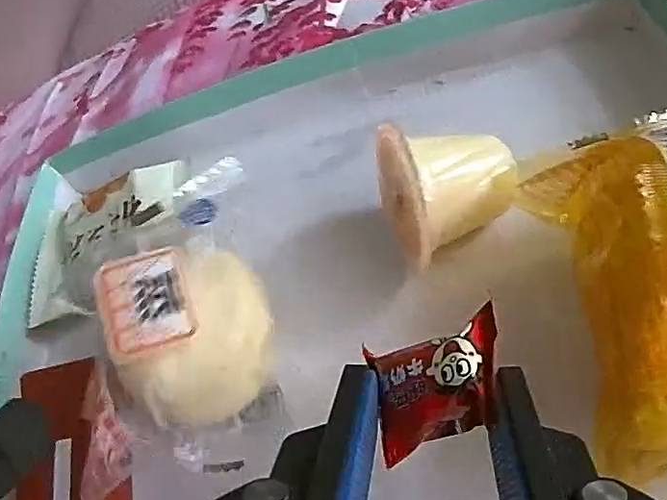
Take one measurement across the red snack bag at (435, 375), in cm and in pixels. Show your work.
Real size ≈ 1.9 cm
Edges: (423, 343), (457, 433)
Size in pixels = √((457 − 423)² + (433 − 343)²) = 96 px
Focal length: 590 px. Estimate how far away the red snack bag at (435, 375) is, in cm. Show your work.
Distance = focal length × real size / size in pixels = 590 × 1.9 / 96 = 11.7 cm
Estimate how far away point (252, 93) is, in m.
0.24
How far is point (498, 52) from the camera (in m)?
0.23
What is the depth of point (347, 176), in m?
0.23
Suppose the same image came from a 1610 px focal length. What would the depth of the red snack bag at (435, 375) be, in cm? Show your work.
Distance = focal length × real size / size in pixels = 1610 × 1.9 / 96 = 31.9 cm
